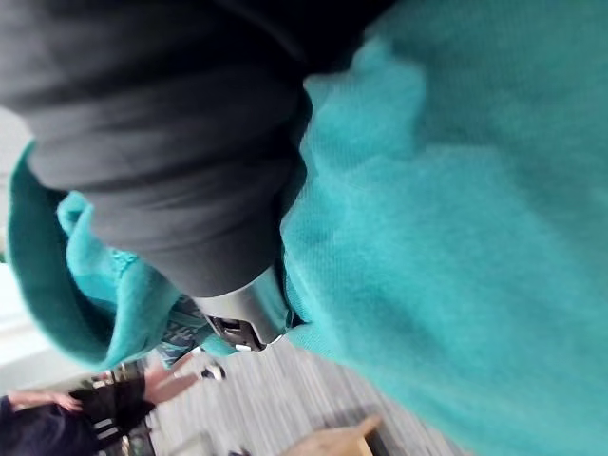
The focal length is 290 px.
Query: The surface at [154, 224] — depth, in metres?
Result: 0.099
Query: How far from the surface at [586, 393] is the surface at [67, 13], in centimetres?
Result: 19.3
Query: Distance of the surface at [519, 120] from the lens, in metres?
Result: 0.084
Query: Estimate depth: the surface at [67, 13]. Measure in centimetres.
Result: 8.3
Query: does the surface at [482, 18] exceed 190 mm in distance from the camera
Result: No
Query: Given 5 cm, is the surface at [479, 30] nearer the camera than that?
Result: No
